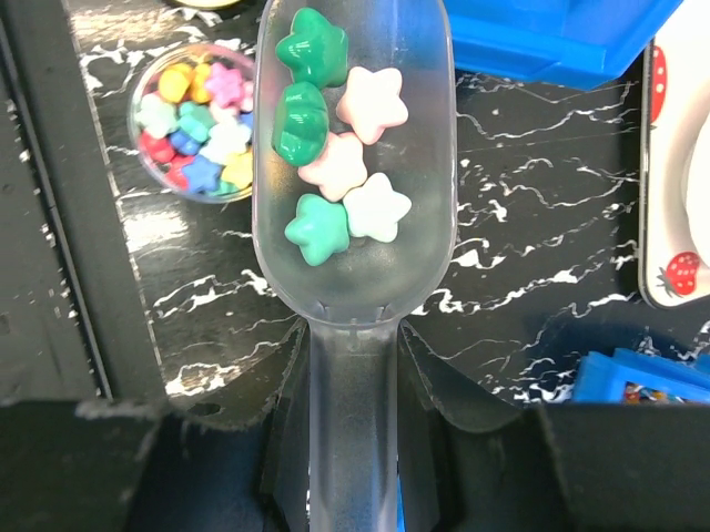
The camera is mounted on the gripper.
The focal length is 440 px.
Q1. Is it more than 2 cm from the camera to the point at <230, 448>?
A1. Yep.

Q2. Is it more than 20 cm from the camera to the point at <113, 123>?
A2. Yep.

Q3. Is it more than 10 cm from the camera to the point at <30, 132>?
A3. Yep.

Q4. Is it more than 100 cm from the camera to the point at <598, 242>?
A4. Nope.

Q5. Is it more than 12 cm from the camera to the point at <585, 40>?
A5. Yep.

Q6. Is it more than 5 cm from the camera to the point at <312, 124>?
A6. Yep.

